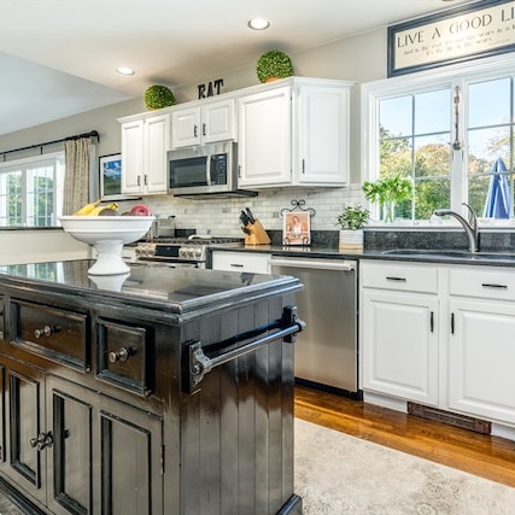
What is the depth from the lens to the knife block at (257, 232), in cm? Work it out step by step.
Edge pixels: (244, 238), (270, 238)
Real span parallel to the image plane: about 22.8 cm
Span in pixels = 270 - 244 = 26 px
Focal length: about 430 px
Distance from the camera = focal length * real span / span in pixels = 430 * 22.8 / 26 = 377.1 cm
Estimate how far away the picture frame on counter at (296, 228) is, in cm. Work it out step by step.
Edge pixels: (296, 211), (296, 246)
Real span parallel to the image plane: about 29.2 cm
Span in pixels = 246 - 211 = 35 px
Distance from the camera = focal length * real span / span in pixels = 430 * 29.2 / 35 = 358.7 cm
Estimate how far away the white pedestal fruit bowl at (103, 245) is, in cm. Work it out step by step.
Edge pixels: (59, 219), (154, 219)
Real span parallel to the image plane: about 34.2 cm
Span in pixels = 154 - 59 = 95 px
Distance from the camera = focal length * real span / span in pixels = 430 * 34.2 / 95 = 154.8 cm
